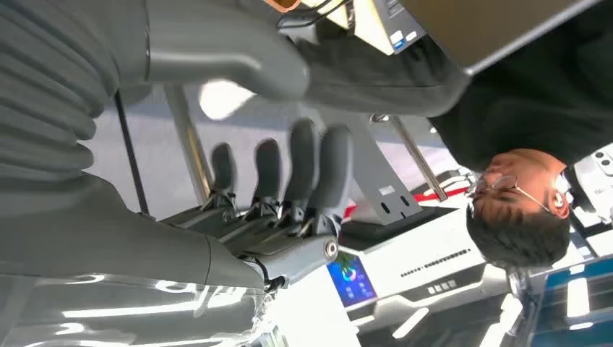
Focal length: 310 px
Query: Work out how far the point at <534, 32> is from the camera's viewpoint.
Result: Approximately 16.1 cm.
